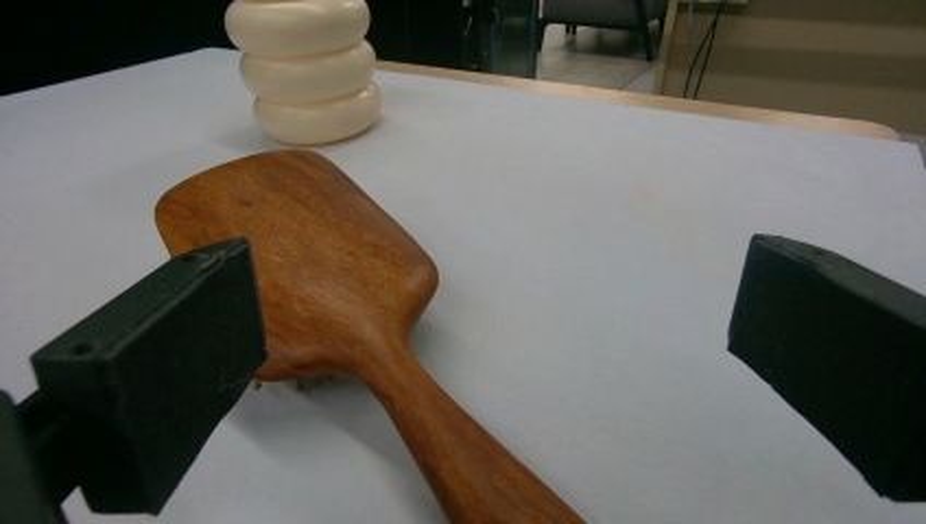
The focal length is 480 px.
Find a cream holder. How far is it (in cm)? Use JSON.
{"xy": [311, 57], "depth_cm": 33.6}
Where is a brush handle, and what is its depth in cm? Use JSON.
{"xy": [488, 487], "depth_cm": 12.5}
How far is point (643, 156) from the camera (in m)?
0.328
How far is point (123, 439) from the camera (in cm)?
5.7
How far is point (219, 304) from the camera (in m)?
0.075
